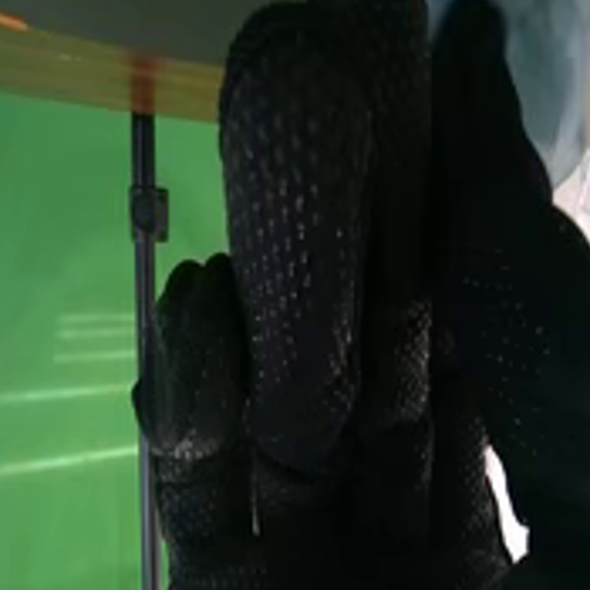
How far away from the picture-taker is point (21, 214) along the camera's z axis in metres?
1.09

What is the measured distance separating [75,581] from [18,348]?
431 mm

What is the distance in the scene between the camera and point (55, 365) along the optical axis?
1.14 meters

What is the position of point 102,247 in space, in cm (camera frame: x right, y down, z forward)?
(-54.9, -7.5, 114.7)

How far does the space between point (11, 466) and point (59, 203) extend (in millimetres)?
438

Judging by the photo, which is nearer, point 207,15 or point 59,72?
point 207,15

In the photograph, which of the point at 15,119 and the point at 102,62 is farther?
the point at 15,119

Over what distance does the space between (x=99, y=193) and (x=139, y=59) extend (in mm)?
966

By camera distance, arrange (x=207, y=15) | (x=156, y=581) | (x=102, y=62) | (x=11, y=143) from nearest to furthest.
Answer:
1. (x=207, y=15)
2. (x=102, y=62)
3. (x=156, y=581)
4. (x=11, y=143)

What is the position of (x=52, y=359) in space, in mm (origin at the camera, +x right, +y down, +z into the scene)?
(-684, 104, 1131)

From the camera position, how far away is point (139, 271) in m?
0.40

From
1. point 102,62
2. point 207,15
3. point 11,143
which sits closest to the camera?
point 207,15

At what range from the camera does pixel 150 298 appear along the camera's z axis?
1.340ft

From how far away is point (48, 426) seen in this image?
114.3 cm

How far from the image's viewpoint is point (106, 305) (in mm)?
1160

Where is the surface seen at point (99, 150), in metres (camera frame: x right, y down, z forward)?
(-0.547, -0.228, 1.128)

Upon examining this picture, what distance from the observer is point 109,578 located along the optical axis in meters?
1.23

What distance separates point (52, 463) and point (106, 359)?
22.5 centimetres

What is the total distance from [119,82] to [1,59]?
74 mm

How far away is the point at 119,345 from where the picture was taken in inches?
46.42

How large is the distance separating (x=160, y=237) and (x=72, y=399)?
3.029ft

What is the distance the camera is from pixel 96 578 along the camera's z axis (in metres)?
1.22

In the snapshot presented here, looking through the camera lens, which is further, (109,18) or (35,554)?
(35,554)
